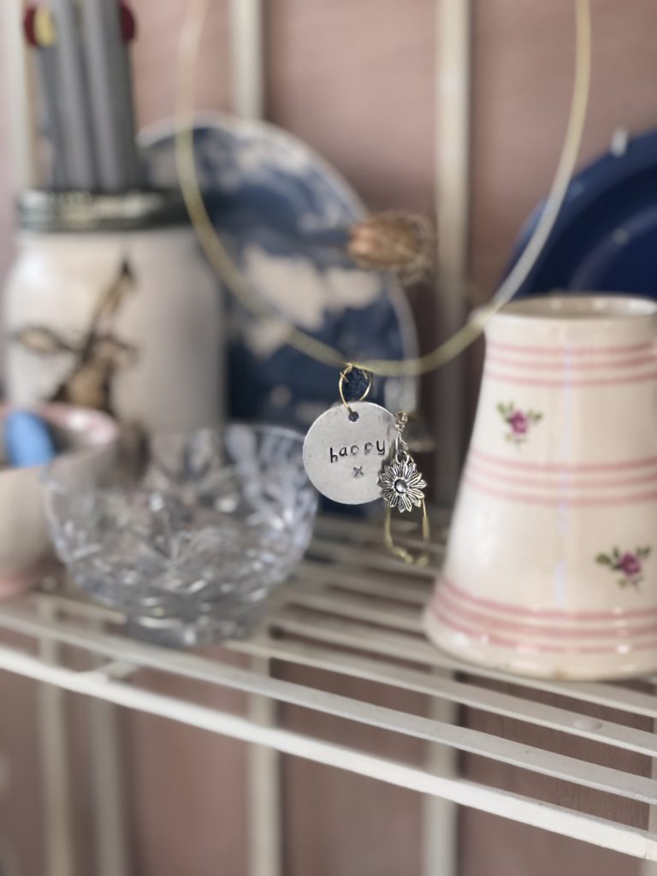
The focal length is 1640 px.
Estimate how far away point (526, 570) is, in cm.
53.3
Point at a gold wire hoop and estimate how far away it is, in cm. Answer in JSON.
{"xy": [403, 550], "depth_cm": 46.8}
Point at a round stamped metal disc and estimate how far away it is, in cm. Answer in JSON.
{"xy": [350, 451], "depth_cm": 43.1}
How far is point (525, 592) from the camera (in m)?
0.53
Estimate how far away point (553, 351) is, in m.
0.53
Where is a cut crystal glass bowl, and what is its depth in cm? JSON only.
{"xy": [187, 532], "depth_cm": 57.8}
